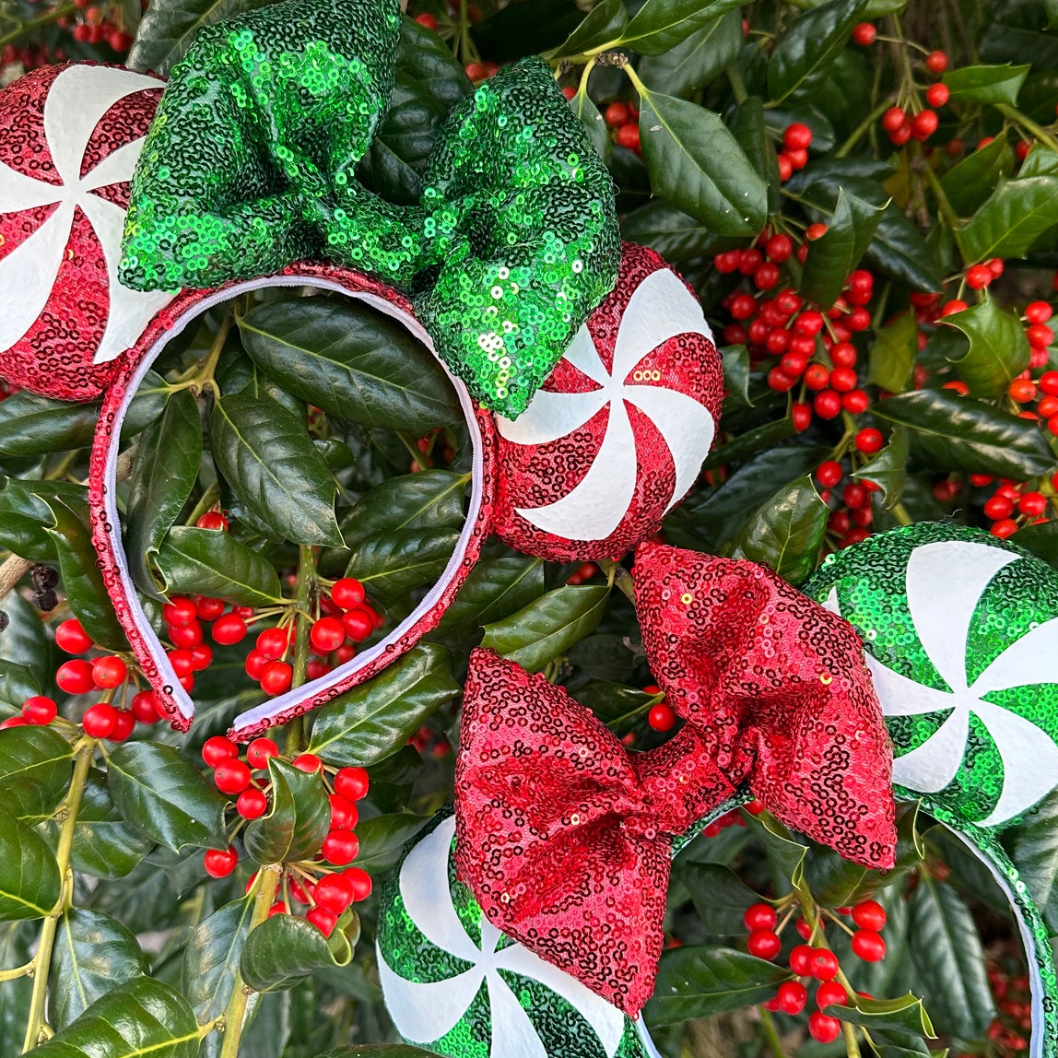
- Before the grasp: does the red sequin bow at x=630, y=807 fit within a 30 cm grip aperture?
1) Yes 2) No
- 1
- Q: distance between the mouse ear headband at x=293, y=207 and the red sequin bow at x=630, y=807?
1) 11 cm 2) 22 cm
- 2
